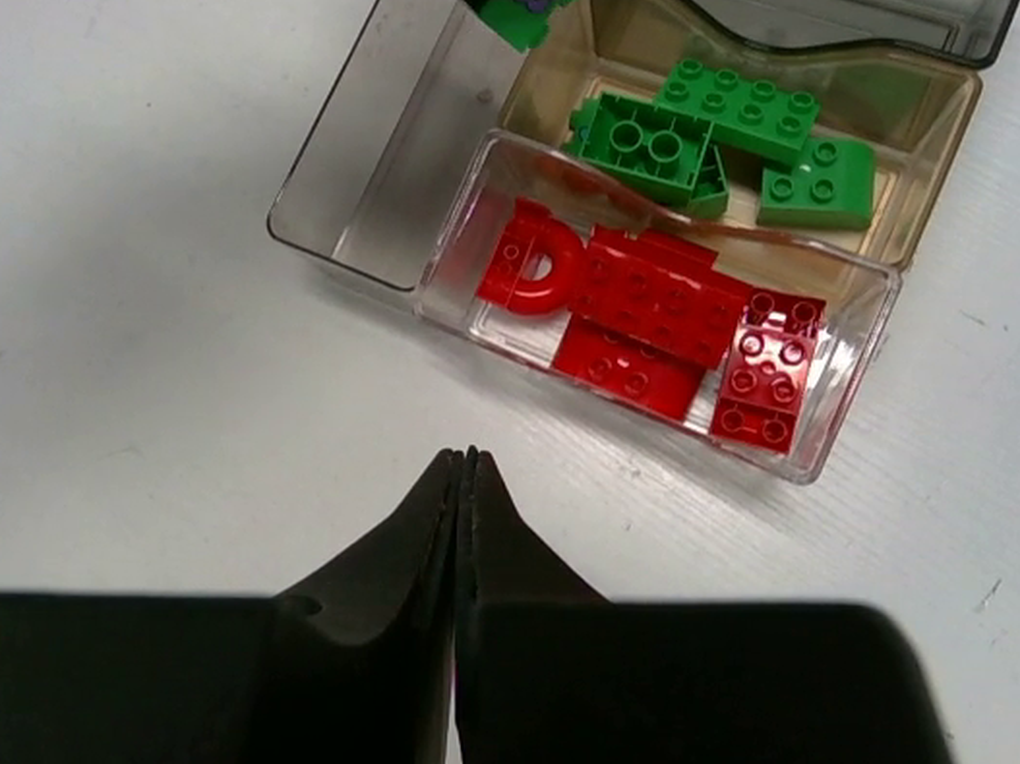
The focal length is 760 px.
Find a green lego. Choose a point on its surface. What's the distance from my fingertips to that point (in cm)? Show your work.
Where the fingertips would meet: pixel (465, 469), depth ~ 14.9 cm
Green lego: pixel (827, 190), depth ~ 30.9 cm
Forward = object depth - fingertip depth = 30.9 - 14.9 = 16.0 cm
Right of the fingertips ~ 14.1 cm
Down from the fingertips ~ -9.6 cm
Total distance = sqrt(forward**2 + right**2 + down**2) = sqrt(16.0**2 + 14.1**2 + (-9.6)**2) = 23.4 cm
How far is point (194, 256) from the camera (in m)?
0.392
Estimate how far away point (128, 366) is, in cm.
38.8
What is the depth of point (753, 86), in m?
0.312
